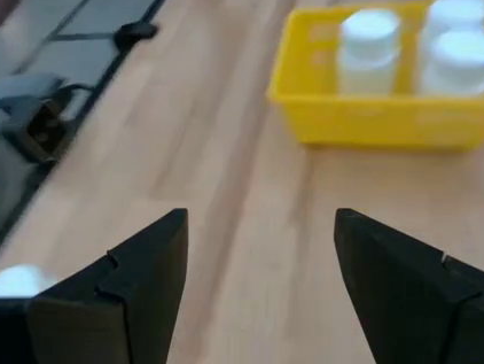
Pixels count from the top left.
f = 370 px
Which way must the camera pan, left or right, for the yellow basket at x=401, y=118 to leave the frame without ever passing the middle?
1. right
2. left
2.
Splitting the photo down the middle, which half would be wrong to throw away if the yellow basket at x=401, y=118 is needed, right or left?
1. right
2. left
1.
Shifting the gripper to the camera's right: is that moving closer to the round white cap at x=368, y=30?
1. yes
2. no
1.
Which way should the gripper move sideways to back away from the round white cap at x=368, y=30, left or right, from the camera's view?
1. right
2. left
2.
